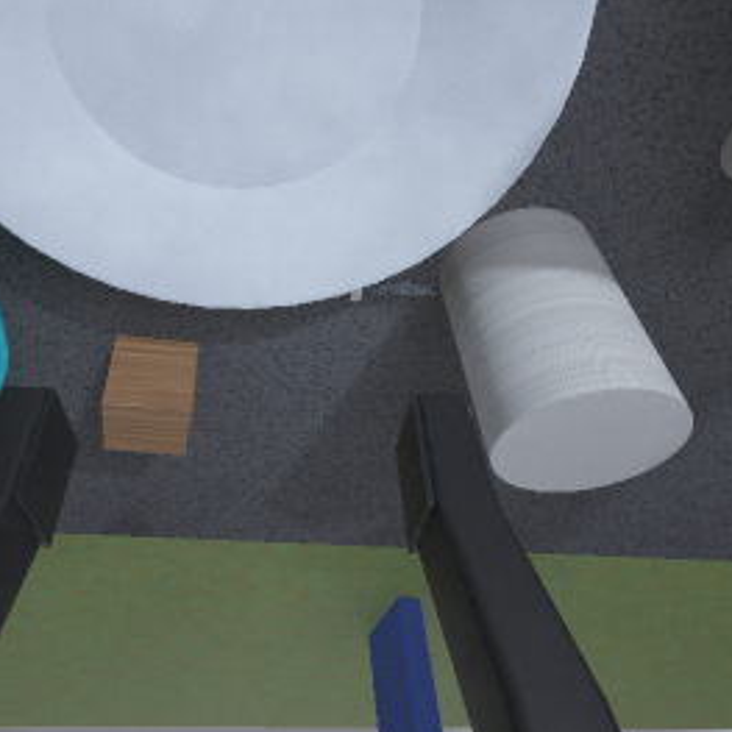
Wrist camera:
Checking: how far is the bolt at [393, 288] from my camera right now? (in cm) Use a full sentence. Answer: Along the camera's viewing axis, the bolt at [393, 288] is 26.5 cm out.
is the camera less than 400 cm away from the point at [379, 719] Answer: yes
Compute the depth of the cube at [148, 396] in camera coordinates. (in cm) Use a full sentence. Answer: The camera is separated from the cube at [148, 396] by 26.4 cm.
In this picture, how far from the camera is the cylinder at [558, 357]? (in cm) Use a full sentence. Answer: The picture puts the cylinder at [558, 357] at a depth of 20.6 cm.
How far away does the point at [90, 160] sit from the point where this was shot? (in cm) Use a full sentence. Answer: The point at [90, 160] sits 19.5 cm from the camera.
